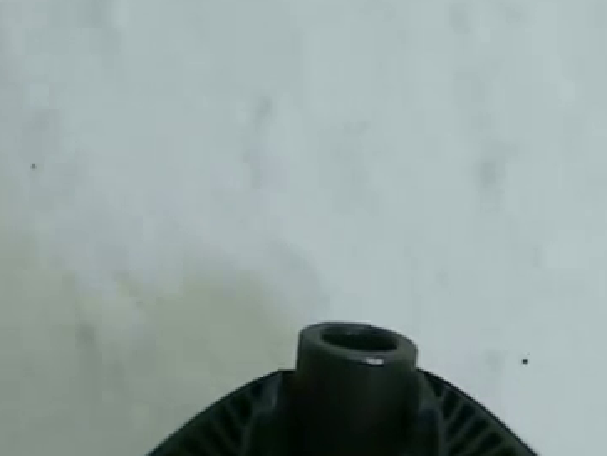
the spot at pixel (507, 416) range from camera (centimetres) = 15.4
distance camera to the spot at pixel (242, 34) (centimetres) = 16.8
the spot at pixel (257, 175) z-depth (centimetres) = 16.3
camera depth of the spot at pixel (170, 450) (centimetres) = 10.8
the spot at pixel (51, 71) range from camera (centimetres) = 16.9
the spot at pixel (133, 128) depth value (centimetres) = 16.6
